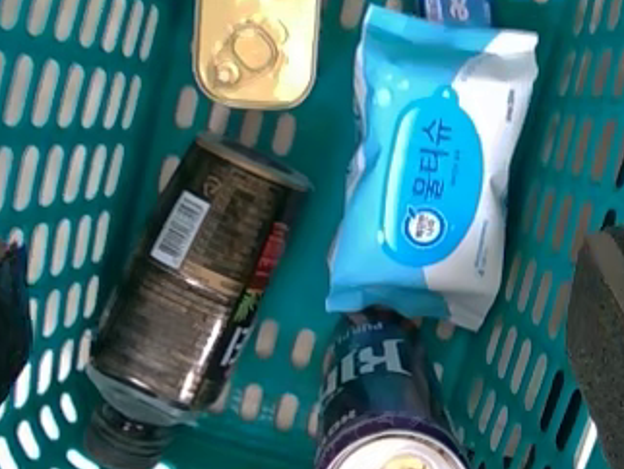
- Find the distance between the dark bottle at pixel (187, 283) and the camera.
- 0.340 metres
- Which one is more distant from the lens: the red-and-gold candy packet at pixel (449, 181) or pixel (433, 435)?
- no red-and-gold candy packet in this image
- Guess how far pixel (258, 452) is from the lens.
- 0.422 metres
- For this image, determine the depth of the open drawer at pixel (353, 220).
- not in frame
